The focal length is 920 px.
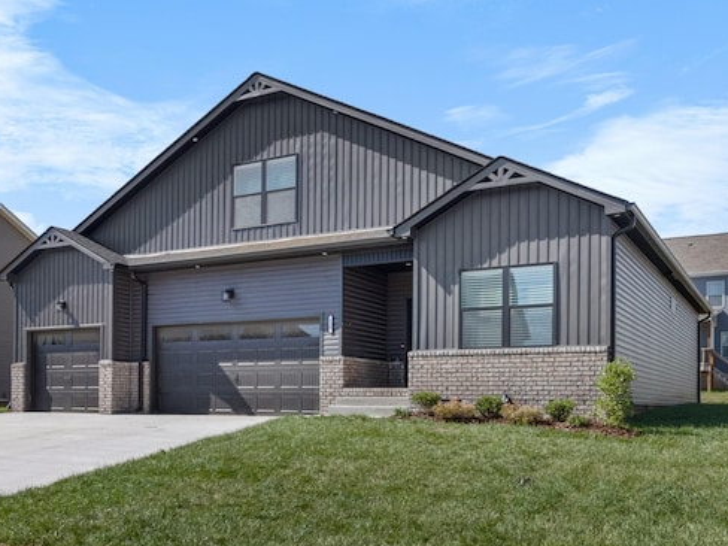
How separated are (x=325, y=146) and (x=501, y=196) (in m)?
5.16

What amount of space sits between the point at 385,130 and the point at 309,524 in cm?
1258

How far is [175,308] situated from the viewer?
22.3 m

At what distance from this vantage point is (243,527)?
870cm

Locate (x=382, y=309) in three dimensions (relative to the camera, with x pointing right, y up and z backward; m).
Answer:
(0.43, -0.85, -21.32)

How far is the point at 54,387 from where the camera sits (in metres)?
23.8

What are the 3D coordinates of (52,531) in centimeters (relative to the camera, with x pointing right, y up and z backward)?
(-308, -256, -903)

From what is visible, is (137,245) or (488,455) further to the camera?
(137,245)

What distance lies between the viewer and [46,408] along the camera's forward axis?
2387cm

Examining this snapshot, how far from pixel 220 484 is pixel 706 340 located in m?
35.0

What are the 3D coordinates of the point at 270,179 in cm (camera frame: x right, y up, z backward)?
(-219, 219, -2153)

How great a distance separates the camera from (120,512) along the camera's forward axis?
9509 mm

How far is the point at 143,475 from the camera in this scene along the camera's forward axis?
11.5 m

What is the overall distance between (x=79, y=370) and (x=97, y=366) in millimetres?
700

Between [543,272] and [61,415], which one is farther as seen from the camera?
[61,415]

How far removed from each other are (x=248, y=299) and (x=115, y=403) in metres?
4.27

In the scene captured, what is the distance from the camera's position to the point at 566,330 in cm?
1633

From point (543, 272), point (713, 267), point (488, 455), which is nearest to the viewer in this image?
point (488, 455)

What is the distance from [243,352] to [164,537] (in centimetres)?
1277

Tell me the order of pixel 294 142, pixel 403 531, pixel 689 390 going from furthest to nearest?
pixel 689 390 > pixel 294 142 > pixel 403 531

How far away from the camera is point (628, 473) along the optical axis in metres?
10.4

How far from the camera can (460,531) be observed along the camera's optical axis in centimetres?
825

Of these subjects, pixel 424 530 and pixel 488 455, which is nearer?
pixel 424 530
